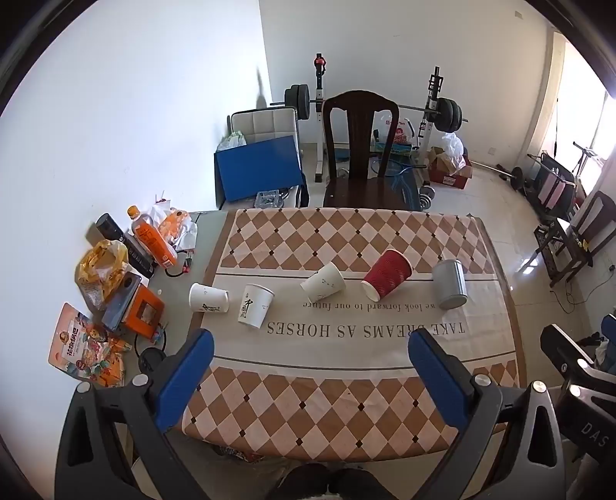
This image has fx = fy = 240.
Q: Camera-wise, the checkered tablecloth at column 347, row 403 or the red ribbed cup at column 386, row 273, which is closer?
(A) the red ribbed cup (B) the checkered tablecloth
A: B
Q: Estimate depth: the white paper cup at column 208, row 299.
(A) 136.3cm (B) 53.6cm (C) 85.5cm (D) 33.6cm
A: B
Q: depth from camera for the orange bottle at column 152, row 236
(A) 55.6cm (B) 121.6cm
A: A
Q: Taking depth into account, what's the distance between the checkered tablecloth at column 347, row 403 and the orange bottle at column 152, row 236?
(A) 201.6cm (B) 65.1cm (C) 114.5cm (D) 37.0cm
A: B
Q: distance the barbell rack at column 434, row 104 and the white paper cup at column 208, row 299
(A) 229.4cm (B) 445.6cm
A: A
Q: Find which of the spot at column 133, row 324 and the barbell rack at column 434, row 104 lies farther from the camera.
(A) the barbell rack at column 434, row 104 (B) the spot at column 133, row 324
A: A
